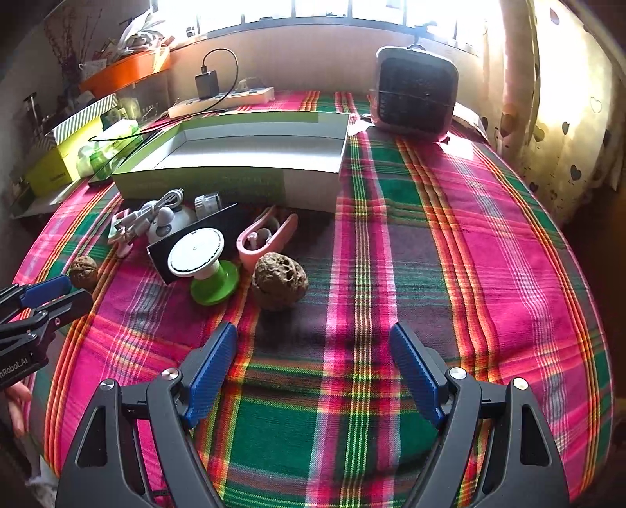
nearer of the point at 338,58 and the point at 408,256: the point at 408,256
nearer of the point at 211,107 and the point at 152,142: the point at 152,142
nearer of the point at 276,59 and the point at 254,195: the point at 254,195
